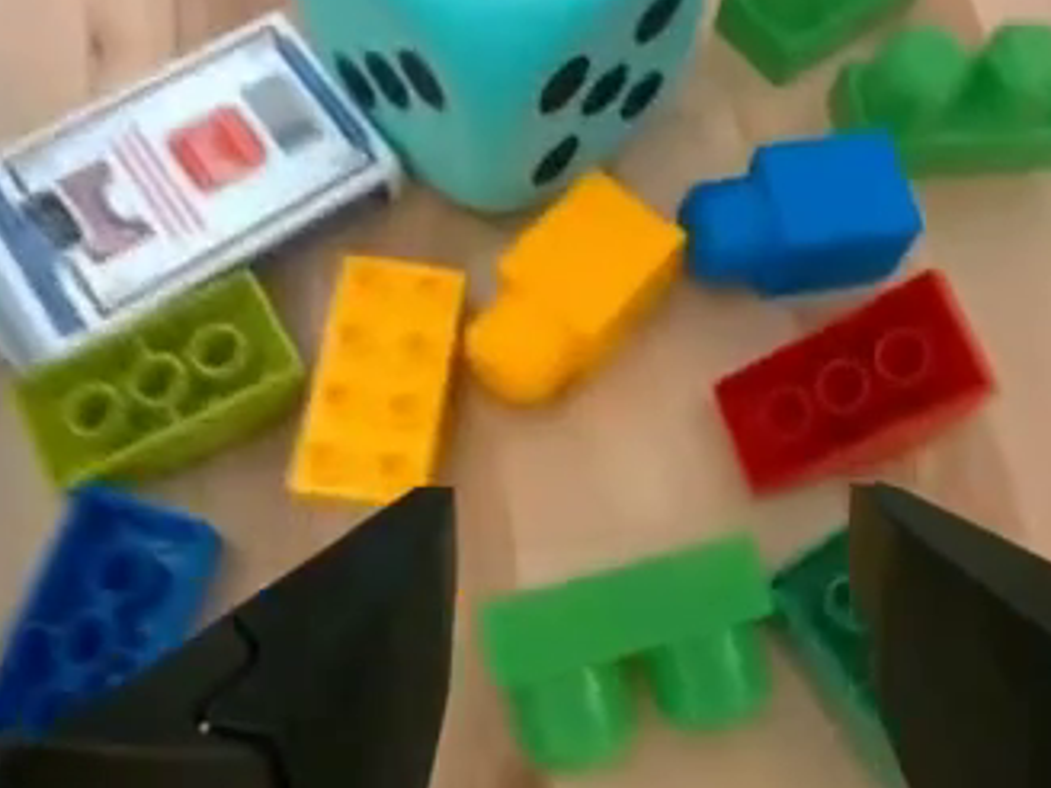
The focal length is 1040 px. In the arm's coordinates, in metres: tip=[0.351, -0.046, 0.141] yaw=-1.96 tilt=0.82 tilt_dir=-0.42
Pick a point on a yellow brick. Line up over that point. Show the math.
Yellow brick: at (382, 373)
Going straight down, the gripper lands at: (605, 712)
Gap right in the picture ~ -0.054 m
Gap up in the picture ~ 0.081 m
Picture right, in the arm's axes = (cos(yaw), sin(yaw)) = (cos(-1.96), sin(-1.96)) = (-0.379, -0.925)
Picture up, in the arm's axes = (-sin(yaw), cos(yaw)) = (0.925, -0.379)
Move = gap right * picture right + gap up * picture up = -0.054 * (-0.379, -0.925) + 0.081 * (0.925, -0.379) = (0.095, 0.019) m
Target = tip + move = (0.351, -0.046) + (0.095, 0.019) = (0.446, -0.027) m
Length of the move = sqrt(0.095**2 + 0.019**2) = 0.097 m
Lined up already (within 0.02 m)? 0.097 >= 0.02, so no
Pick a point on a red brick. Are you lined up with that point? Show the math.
Red brick: at (853, 379)
Going straight down, the gripper lands at: (605, 712)
Gap right in the picture ~ 0.063 m
Gap up in the picture ~ 0.079 m
Picture right, in the arm's axes = (cos(yaw), sin(yaw)) = (cos(-1.96), sin(-1.96)) = (-0.379, -0.925)
Picture up, in the arm's axes = (-sin(yaw), cos(yaw)) = (0.925, -0.379)
Move = gap right * picture right + gap up * picture up = 0.063 * (-0.379, -0.925) + 0.079 * (0.925, -0.379) = (0.049, -0.088) m
Target = tip + move = (0.351, -0.046) + (0.049, -0.088) = (0.400, -0.134) m
Length of the move = sqrt(0.049**2 + (-0.088)**2) = 0.101 m
Lined up (within 0.02 m)? 0.101 >= 0.02, so no
